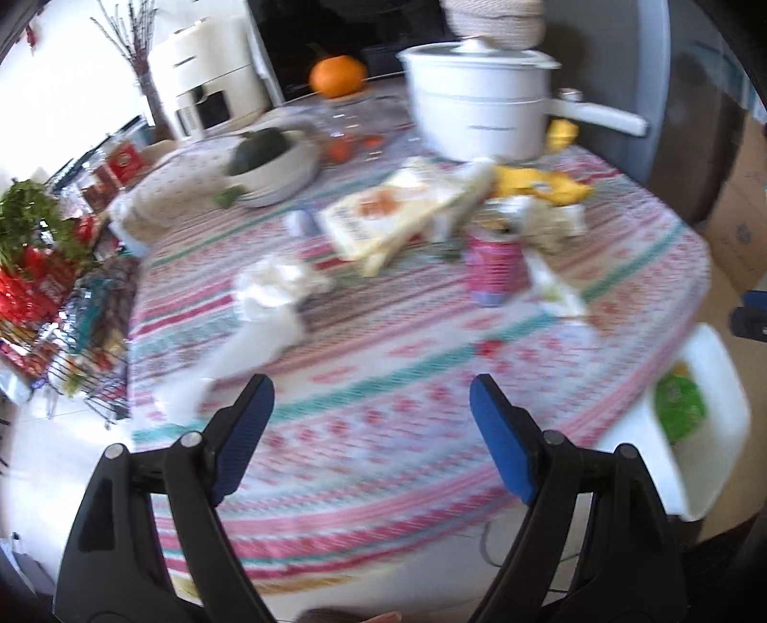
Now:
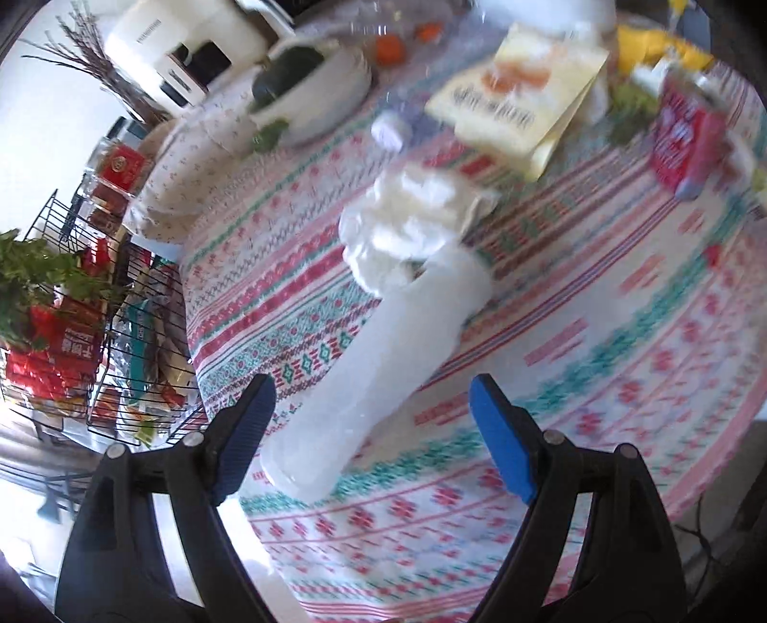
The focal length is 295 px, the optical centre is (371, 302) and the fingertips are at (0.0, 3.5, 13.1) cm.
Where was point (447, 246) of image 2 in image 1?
[286, 305]
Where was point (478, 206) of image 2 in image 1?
[317, 286]
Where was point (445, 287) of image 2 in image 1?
[275, 326]
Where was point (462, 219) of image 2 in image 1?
[300, 292]
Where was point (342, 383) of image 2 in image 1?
[206, 363]
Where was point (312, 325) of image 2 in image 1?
[213, 331]
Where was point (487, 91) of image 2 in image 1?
[354, 213]
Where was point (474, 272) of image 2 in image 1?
[294, 322]
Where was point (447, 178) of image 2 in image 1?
[302, 266]
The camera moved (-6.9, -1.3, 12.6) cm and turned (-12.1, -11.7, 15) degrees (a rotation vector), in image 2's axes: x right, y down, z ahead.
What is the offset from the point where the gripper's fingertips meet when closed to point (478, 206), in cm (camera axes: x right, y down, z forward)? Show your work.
Same point in image 1: (317, 286)
Lens distortion: too large to triangulate
Estimated depth ≈ 16.0 cm
Right of the camera ≈ 6.3 cm
Down from the camera ≈ -5.7 cm
Offset = (right, down, depth) − fingertips = (6.3, -5.7, 16.0) − (0.0, 3.5, 13.1) = (6.3, -9.2, 2.9) cm
Between the fingers? no
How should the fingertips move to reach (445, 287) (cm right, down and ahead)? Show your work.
Same point in image 1: (275, 326)
Lens distortion: too large to triangulate
Estimated depth ≈ 14.5 cm
Right of the camera = (x − centre x) × depth ÷ focal length = (445 − 371) × 14.5 ÷ 295 = 3.6 cm
Down from the camera = (y − centre y) × depth ÷ focal length = (287 − 302) × 14.5 ÷ 295 = -0.7 cm
Offset = (right, down, depth) − fingertips = (3.6, -0.7, 14.5) − (0.0, 3.5, 13.1) = (3.6, -4.2, 1.4) cm
Between the fingers? no
